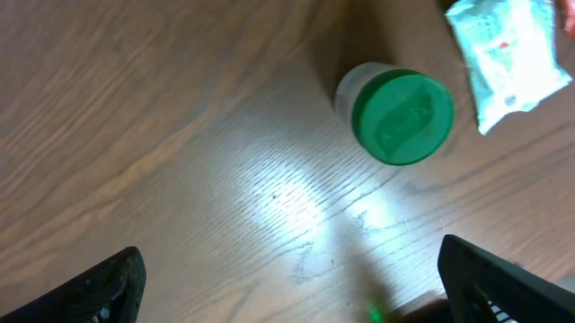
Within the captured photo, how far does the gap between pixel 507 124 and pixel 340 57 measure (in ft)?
0.620

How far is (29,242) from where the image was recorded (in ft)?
1.055

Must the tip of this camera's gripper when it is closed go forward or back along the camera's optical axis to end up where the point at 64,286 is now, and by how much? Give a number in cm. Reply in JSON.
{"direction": "back", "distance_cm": 2.5}

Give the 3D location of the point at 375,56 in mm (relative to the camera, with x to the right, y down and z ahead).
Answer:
(83, -94, 264)

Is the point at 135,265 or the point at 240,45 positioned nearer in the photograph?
the point at 135,265

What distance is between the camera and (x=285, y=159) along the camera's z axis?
0.982ft

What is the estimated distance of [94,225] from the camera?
318 mm

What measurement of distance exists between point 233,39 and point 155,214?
201mm

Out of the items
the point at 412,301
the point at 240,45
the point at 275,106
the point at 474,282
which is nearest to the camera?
the point at 474,282

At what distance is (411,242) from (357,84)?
0.224 meters

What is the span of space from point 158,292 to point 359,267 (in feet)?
0.827

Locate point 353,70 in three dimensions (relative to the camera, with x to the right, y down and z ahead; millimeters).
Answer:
(62, -81, 261)

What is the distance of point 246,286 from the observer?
36.4 cm

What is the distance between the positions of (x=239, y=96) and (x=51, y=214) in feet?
0.796

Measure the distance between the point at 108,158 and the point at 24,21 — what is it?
0.129 metres

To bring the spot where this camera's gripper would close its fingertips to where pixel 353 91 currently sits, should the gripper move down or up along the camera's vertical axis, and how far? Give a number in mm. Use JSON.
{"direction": "up", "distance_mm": 88}

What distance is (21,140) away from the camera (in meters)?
0.277

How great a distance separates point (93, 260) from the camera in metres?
0.336

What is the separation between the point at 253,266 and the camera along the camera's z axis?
13.85 inches

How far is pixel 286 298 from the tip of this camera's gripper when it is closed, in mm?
315

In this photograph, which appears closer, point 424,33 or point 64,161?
point 424,33

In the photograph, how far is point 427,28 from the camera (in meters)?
0.256

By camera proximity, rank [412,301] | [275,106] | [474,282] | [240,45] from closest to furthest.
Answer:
[474,282] < [240,45] < [275,106] < [412,301]

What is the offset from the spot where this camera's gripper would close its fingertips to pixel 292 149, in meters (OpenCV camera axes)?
(0.008, -0.046, 0.201)

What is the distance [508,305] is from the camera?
0.067 metres

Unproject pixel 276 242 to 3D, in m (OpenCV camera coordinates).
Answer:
(-0.010, 0.096, 0.340)

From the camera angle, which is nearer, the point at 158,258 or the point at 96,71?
the point at 96,71
